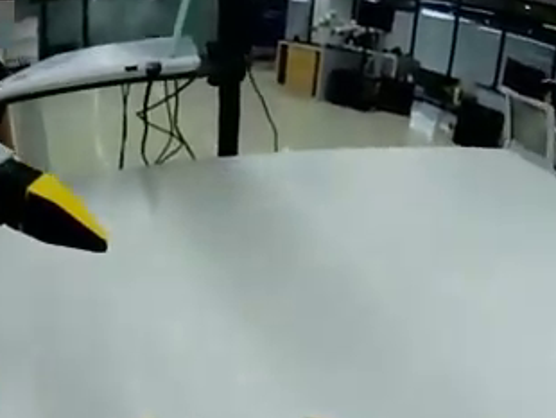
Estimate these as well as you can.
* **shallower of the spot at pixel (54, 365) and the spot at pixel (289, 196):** the spot at pixel (54, 365)
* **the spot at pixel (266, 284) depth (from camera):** 30.4 cm
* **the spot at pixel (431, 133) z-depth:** 457.4 cm
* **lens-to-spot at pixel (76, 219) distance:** 15.9 cm
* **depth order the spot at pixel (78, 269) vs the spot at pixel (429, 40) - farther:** the spot at pixel (429, 40)
